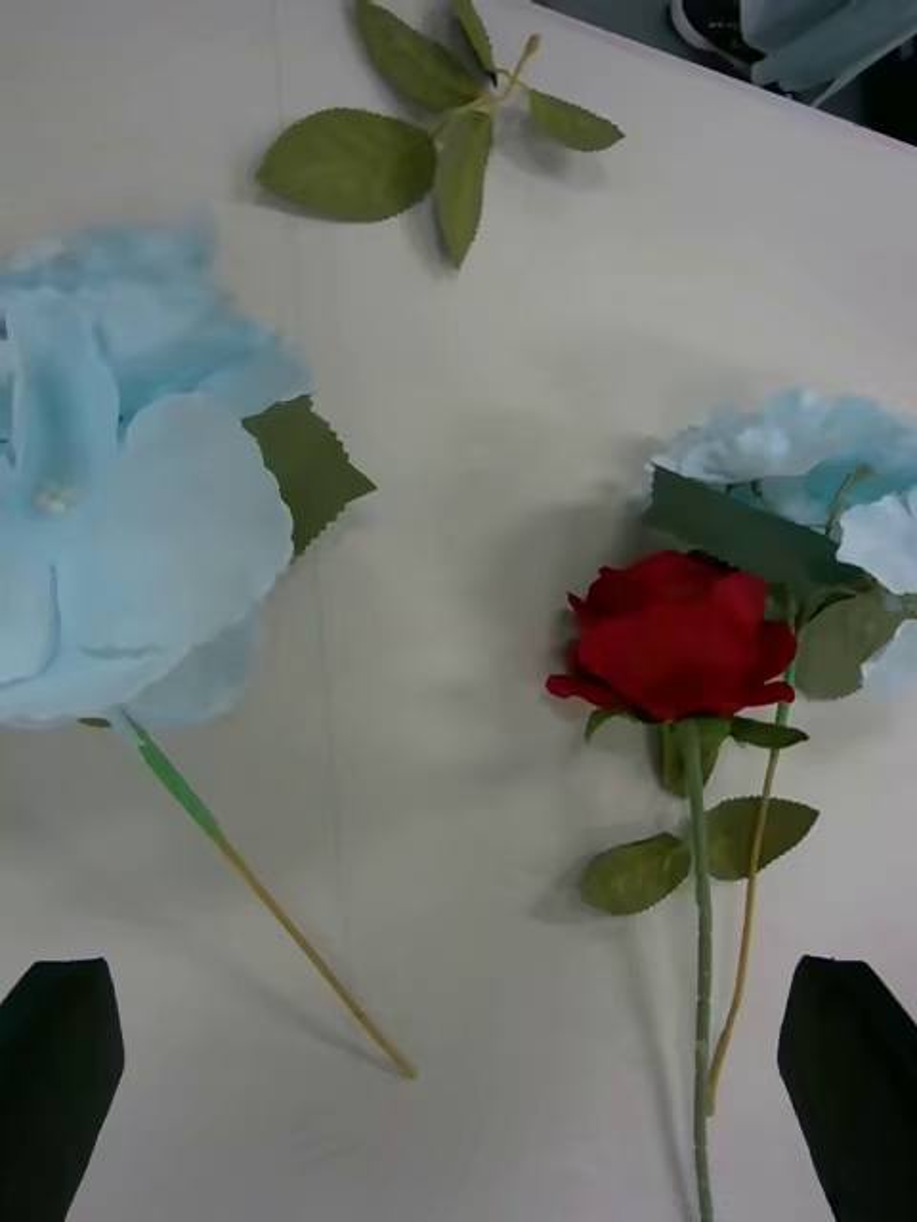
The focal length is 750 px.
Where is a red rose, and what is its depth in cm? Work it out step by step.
Pixel: (663, 634)
Endpoints: (576, 613), (787, 665)
Apparent size = sqrt((787 - 576)**2 + (665 - 613)**2) = 217 px
Real size ~ 7.9 cm
Depth = focal length * real size / apparent size = 750 * 7.9 / 217 = 27.3 cm
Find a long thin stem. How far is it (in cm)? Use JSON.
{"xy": [209, 825], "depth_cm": 24.0}
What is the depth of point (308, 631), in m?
0.261
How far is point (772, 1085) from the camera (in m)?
0.343
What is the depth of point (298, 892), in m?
0.253
